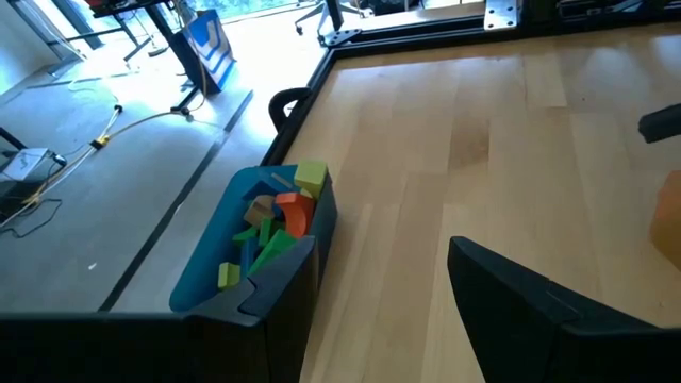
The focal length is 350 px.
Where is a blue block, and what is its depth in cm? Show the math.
Pixel: (249, 249)
Edge pixels: (240, 274), (254, 237)
Size in the image = √((254 - 240)² + (274 - 237)²) = 40 px
Real size ≈ 4.3 cm
Distance from the camera = focal length · real size / size in the image = 350 · 4.3 / 40 = 37.6 cm
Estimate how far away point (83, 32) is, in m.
3.784
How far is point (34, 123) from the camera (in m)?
3.365
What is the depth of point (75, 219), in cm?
214.9
